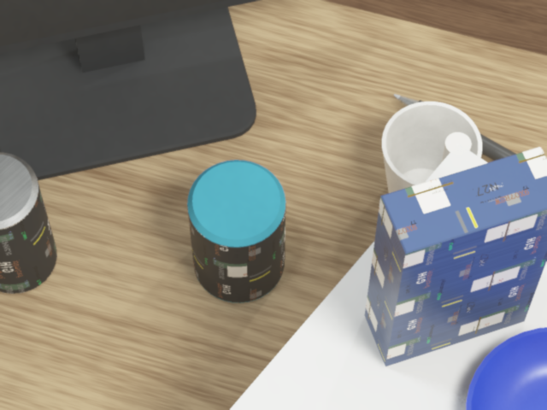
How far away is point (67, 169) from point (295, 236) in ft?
0.65

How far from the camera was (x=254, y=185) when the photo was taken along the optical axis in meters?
1.15

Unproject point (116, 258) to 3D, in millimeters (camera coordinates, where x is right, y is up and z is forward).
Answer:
(-128, -43, 1245)

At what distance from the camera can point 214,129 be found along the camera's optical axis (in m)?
1.29

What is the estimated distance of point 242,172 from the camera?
1157 mm

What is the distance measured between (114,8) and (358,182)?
0.25 meters

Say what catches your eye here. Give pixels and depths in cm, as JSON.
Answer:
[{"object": "box", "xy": [457, 256], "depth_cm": 84.9}]

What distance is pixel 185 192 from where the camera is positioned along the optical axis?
4.179ft

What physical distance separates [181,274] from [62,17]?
0.23 meters

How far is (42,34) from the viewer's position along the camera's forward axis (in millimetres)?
1237

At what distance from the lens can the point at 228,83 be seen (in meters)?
1.31

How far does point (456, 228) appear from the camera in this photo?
82.8cm

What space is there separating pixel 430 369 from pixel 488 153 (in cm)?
35.6

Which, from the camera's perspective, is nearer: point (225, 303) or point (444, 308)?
point (444, 308)

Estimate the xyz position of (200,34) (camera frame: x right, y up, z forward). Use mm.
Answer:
(-64, 149, 1335)

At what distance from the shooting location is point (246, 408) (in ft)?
3.13

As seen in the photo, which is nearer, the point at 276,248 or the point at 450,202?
the point at 450,202

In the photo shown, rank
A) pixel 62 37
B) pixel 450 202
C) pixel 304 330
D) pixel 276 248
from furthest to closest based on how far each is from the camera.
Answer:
1. pixel 62 37
2. pixel 276 248
3. pixel 304 330
4. pixel 450 202
